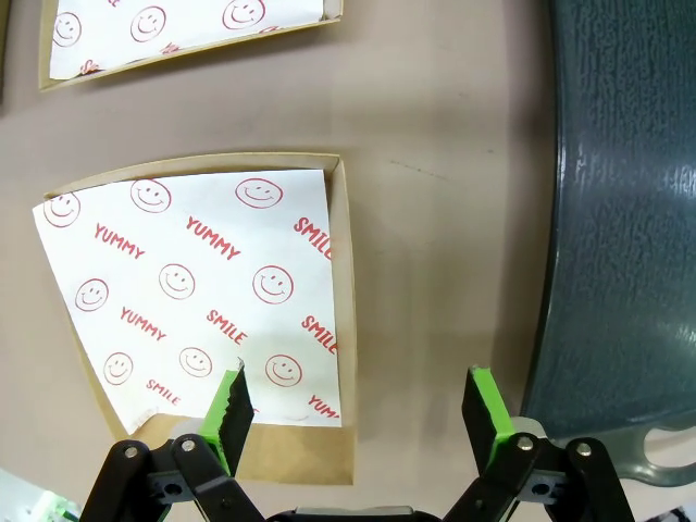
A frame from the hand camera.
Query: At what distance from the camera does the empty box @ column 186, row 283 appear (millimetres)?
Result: 164 mm
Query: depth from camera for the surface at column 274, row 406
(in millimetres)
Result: 190 mm
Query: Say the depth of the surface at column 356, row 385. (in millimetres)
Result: 180 mm
